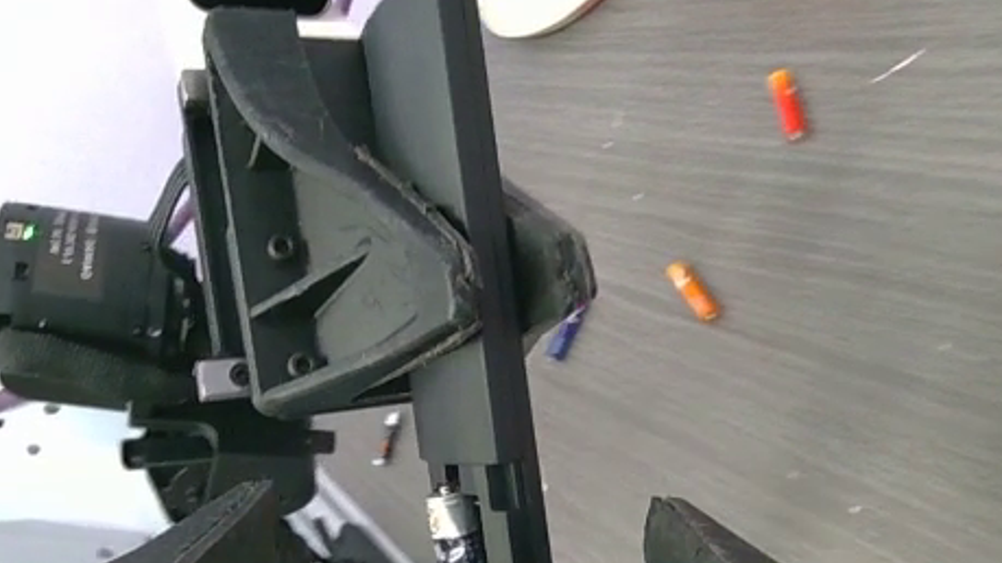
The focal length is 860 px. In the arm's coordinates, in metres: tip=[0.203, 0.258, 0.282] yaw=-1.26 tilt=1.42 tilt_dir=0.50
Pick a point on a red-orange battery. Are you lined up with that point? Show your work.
Red-orange battery: at (784, 88)
Spot straight below the gripper: (527, 524)
Offset right in the image ≈ -0.039 m (measured in the arm's xy plane; from this camera angle, the point appears right of the landing spot)
Offset up in the image ≈ 0.293 m
Image right, in the arm's axes = (cos(yaw), sin(yaw)) = (cos(-1.26), sin(-1.26)) = (0.306, -0.952)
Image up, in the arm's axes = (-sin(yaw), cos(yaw)) = (0.952, 0.306)
Move = offset right × image right + offset up × image up = -0.039 × (0.306, -0.952) + 0.293 × (0.952, 0.306) = (0.267, 0.127) m
New position = tip + move = (0.203, 0.258) + (0.267, 0.127) = (0.470, 0.385) m
Distance to move = √(0.267² + 0.127²) = 0.296 m
Lined up (within 0.02 m)? 0.296 ≥ 0.02, so no
